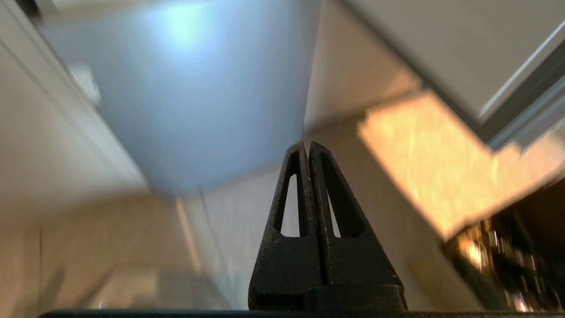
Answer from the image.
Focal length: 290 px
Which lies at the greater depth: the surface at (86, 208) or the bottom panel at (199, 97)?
Probably the surface at (86, 208).

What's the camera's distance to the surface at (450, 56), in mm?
Depth: 402 millimeters.

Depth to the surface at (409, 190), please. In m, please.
Estimated at 1.292 meters.

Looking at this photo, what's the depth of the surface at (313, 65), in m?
0.926 meters, roughly.

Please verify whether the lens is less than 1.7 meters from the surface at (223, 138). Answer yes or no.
yes

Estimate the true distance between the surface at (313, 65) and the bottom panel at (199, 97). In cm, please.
Looks like 37.3 centimeters.

